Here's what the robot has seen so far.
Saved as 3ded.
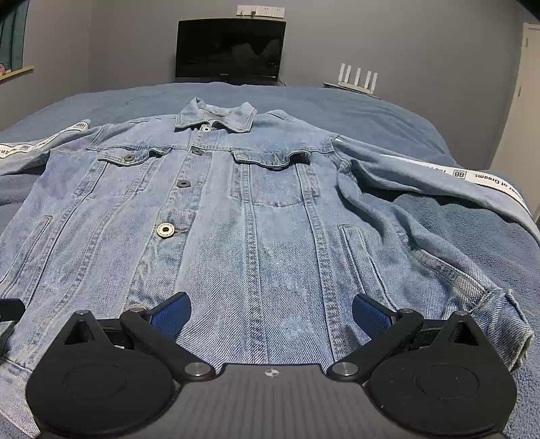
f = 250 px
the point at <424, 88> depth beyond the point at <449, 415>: 160.5 cm
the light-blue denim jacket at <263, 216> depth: 26.8 cm
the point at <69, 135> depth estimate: 32.5 cm
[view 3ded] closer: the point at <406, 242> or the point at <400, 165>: the point at <406, 242>
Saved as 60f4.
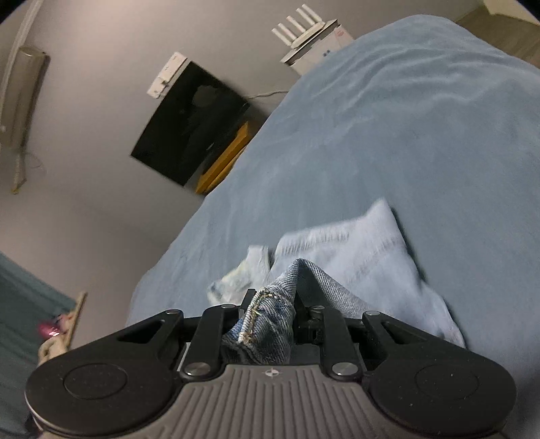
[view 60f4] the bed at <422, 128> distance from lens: 29.1 cm
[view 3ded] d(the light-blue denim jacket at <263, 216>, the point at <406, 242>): 15.3 cm
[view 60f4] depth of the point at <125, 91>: 139.3 cm
